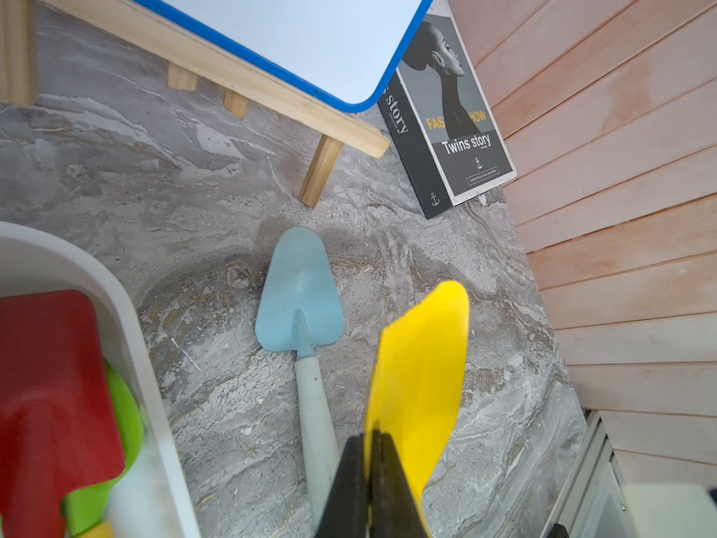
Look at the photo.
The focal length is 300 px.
Where along the depth axis is the spot at pixel x=45, y=182, counting from the camera in cm? Roughly is fine. Spell it out.
=> Eighteen centimetres.
What's the camera depth reading for the spot at pixel x=630, y=494 in cm? Roughly is fine. Spell it out.
=> Fifty centimetres.
Find the distance between the spot at pixel x=81, y=168 and the camera. Give it in cm. Roughly is fine. Spell it out.
=> Nineteen centimetres.
How much distance separates the camera from the spot at pixel x=383, y=514 in cm? Roughly is fine. Spell it out.
=> Six centimetres.
Let me know the depth of the spot at pixel x=160, y=307. Give it in cm. Roughly is fine. Spell it out.
=> Nineteen centimetres.
Quick sanity check: the spot at pixel x=213, y=115 more than 50 centimetres out from the camera? Yes or no?
=> No.
